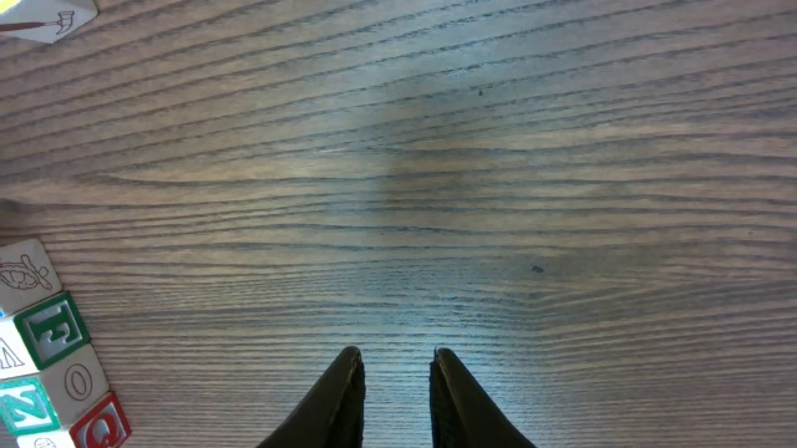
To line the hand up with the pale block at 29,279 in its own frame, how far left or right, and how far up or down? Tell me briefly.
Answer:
The gripper should go 7.1 inches left and 1.4 inches down.
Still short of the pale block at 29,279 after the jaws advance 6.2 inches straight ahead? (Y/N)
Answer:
N
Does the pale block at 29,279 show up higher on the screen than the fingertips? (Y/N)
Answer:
Y.
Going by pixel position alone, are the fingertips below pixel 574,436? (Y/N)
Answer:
N.
